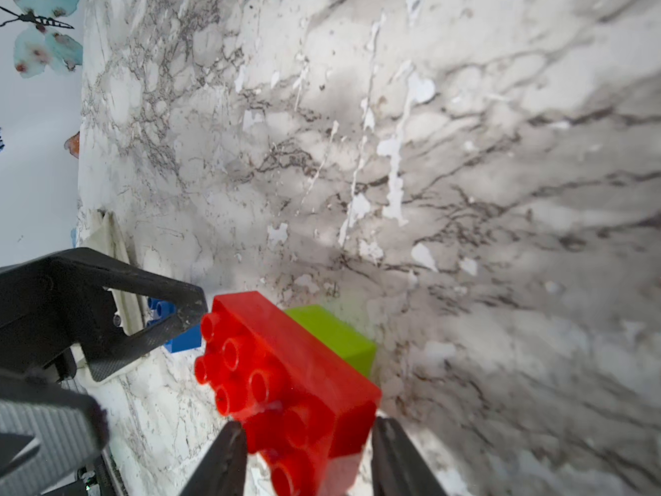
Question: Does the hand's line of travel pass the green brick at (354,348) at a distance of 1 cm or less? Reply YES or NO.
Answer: NO

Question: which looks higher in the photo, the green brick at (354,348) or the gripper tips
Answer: The green brick at (354,348) is higher in the photo.

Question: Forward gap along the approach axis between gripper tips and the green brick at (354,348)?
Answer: The green brick at (354,348) is 2.3 cm ahead.

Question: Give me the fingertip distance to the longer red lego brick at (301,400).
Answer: Estimated at 2.0 cm.

